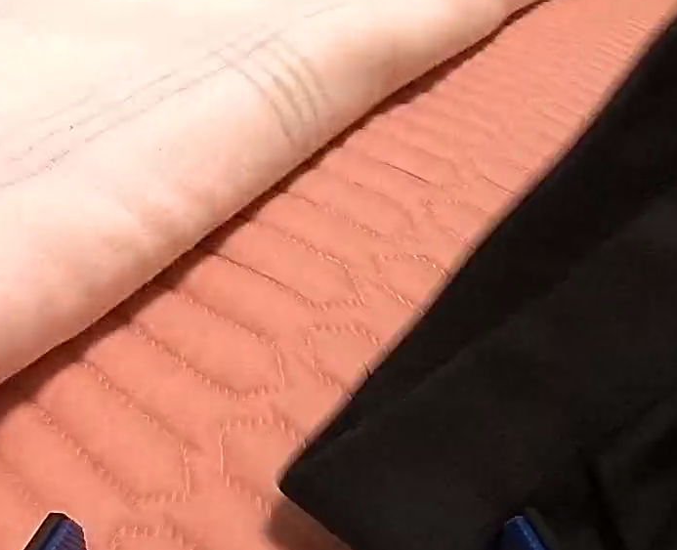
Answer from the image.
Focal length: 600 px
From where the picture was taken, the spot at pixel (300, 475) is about 117 mm away.
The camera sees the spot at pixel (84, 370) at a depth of 154 mm.
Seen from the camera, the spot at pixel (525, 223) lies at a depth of 124 mm.
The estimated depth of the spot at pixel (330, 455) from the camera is 118 mm.
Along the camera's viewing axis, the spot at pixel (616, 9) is 426 mm out.
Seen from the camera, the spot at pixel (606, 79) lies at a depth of 311 mm.
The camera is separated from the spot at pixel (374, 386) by 124 mm.
